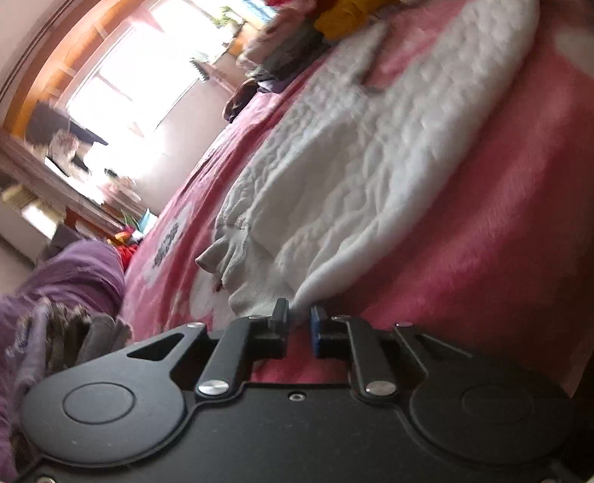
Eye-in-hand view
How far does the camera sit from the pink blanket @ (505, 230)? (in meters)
Roughly 0.101 m.
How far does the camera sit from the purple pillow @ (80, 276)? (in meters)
Roughly 0.594 m.
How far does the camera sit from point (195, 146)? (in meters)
Roughly 3.142 m.
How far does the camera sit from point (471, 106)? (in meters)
Roughly 0.137 m.
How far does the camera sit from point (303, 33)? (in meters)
Roughly 0.554 m.
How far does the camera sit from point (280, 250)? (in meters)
Roughly 0.216 m.
